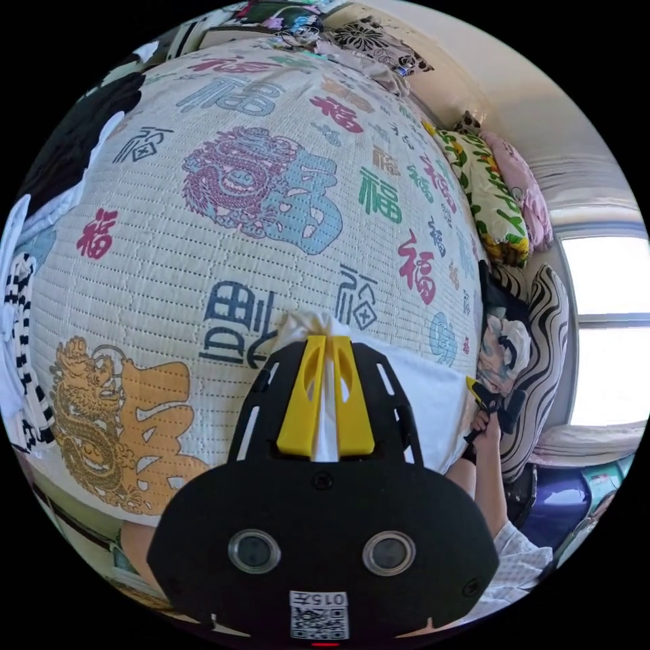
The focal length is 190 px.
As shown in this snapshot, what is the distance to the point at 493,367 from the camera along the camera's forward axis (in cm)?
50.9

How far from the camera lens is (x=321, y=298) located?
0.647 ft

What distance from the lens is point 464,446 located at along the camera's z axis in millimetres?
487

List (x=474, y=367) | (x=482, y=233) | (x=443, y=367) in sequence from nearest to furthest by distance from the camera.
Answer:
(x=443, y=367)
(x=474, y=367)
(x=482, y=233)

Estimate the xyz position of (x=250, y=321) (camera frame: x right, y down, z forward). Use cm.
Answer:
(-6.8, -0.9, 16.0)

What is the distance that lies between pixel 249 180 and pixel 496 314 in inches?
34.13

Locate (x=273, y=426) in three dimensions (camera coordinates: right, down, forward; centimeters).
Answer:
(-2.1, 3.7, 6.7)

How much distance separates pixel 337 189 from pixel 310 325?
0.623ft

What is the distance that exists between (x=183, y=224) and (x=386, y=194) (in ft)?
1.009

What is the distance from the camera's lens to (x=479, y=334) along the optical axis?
1.741 ft

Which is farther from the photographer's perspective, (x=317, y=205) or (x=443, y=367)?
(x=443, y=367)

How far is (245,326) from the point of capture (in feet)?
0.515

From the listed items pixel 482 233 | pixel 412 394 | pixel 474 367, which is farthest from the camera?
pixel 482 233

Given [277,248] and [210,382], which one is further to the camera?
[277,248]

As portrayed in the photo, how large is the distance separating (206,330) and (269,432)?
0.116 m

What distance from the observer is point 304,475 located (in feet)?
0.153

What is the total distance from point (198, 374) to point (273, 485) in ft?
0.426

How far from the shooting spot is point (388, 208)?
268 millimetres

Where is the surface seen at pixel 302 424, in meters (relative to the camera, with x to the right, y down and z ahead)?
(-0.010, 0.036, 0.068)

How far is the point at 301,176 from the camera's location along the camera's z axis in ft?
0.610

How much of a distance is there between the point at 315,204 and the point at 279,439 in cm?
23.1

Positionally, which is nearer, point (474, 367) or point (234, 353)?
point (234, 353)

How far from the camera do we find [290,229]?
0.178 metres
